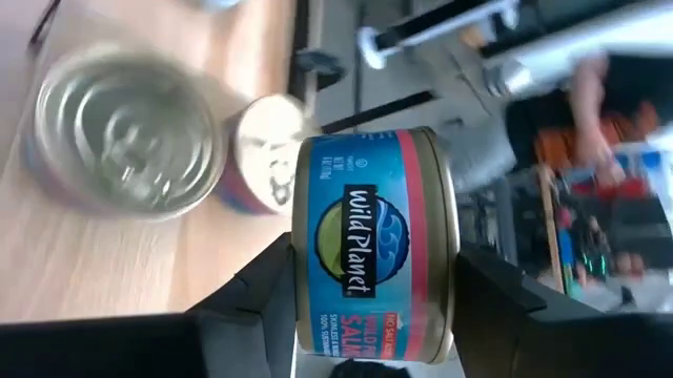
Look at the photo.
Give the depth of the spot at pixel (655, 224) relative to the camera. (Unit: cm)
approx. 299.1 cm
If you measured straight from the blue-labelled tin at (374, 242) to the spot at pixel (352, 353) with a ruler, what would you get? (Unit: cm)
approx. 3.4 cm
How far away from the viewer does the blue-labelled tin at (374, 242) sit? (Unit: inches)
approx. 3.4 in
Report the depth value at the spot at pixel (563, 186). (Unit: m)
approx. 3.171 m
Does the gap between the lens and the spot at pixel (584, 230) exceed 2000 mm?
yes
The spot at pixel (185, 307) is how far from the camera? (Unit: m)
approx. 0.220 m
